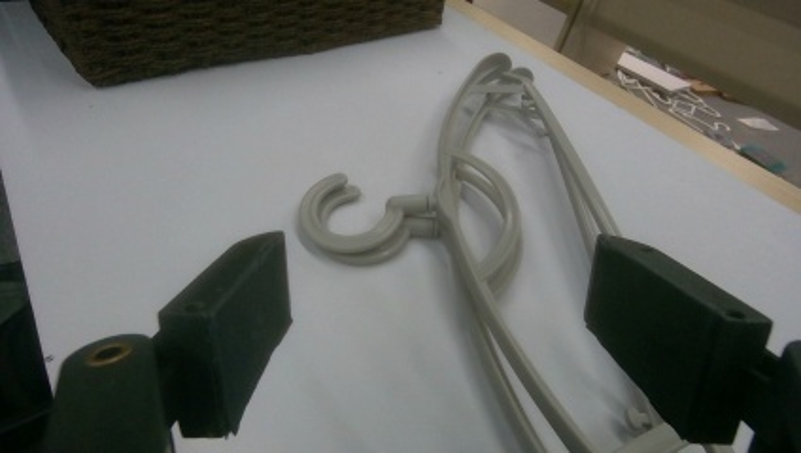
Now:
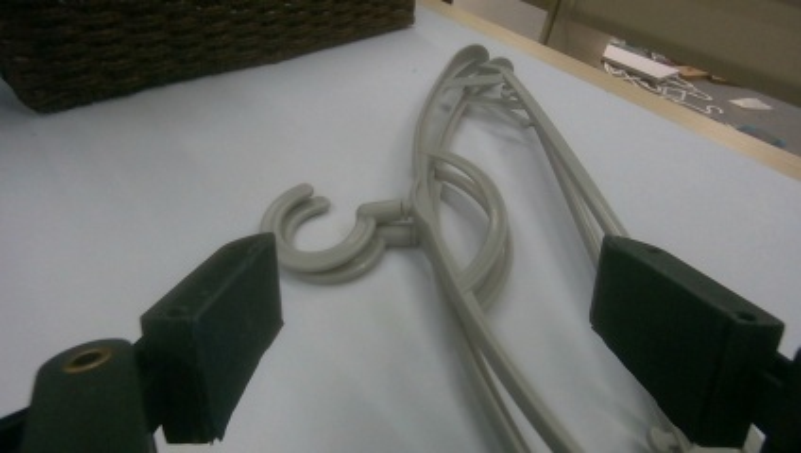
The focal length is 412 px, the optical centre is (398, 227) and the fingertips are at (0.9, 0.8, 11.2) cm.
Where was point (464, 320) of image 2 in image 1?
[478, 305]
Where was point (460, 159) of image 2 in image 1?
[480, 162]
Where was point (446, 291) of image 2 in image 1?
[463, 280]
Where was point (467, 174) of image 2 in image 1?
[486, 176]
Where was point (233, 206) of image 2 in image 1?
[273, 188]
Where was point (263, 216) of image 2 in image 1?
[301, 200]
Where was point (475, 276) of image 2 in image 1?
[489, 268]
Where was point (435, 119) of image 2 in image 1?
[459, 122]
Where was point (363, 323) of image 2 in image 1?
[387, 302]
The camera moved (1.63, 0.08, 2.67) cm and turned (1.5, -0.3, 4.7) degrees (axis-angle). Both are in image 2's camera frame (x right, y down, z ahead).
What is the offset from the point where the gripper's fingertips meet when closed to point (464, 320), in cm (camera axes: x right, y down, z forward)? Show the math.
Same point in image 1: (478, 305)
Lens distortion: small
With the camera's turn undone = (478, 305) rotated by (-1.5, 0.3, -4.7) degrees = (487, 309)
Parallax in x = 487 − 464 = 23 px
Pixels from centre = 487 − 398 = 89 px
Depth = (focal length × move right − pixels from centre × move ahead) / parallax = (412 × 1.63 − 89 × 2.67) / 23 = (671.56 − 237.63) / 23 = 433.93 / 23 = 18.9 cm
Right of the camera = (x − centre x) × depth / focal length = (464 − 398) × 18.9 / 412 = 3.0 cm
Down from the camera = (y − centre y) × depth / focal length = (320 − 227) × 18.9 / 412 = 4.3 cm
Offset = (right, down, depth) − fingertips = (3.0, 4.3, 18.9) − (0.9, 0.8, 11.2) = (2.1, 3.5, 7.7) cm
If I closed now, would that point be between the fingertips? no
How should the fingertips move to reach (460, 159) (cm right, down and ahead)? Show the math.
Same point in image 1: (480, 162)
Lens distortion: small
With the camera's turn undone = (480, 162) rotated by (-1.5, 0.3, -4.7) degrees = (477, 166)
Parallax in x = 477 − 460 = 17 px
Pixels from centre = 477 − 398 = 79 px
Depth = (focal length × move right − pixels from centre × move ahead) / parallax = (412 × 1.63 − 79 × 2.67) / 17 = (671.56 − 210.93) / 17 = 460.63 / 17 = 27.1 cm
Right of the camera = (x − centre x) × depth / focal length = (460 − 398) × 27.1 / 412 = 4.1 cm
Down from the camera = (y − centre y) × depth / focal length = (159 − 227) × 27.1 / 412 = -4.5 cm
Offset = (right, down, depth) − fingertips = (4.1, -4.5, 27.1) − (0.9, 0.8, 11.2) = (3.2, -5.3, 15.9) cm
If I closed now, would that point be between the fingertips? no
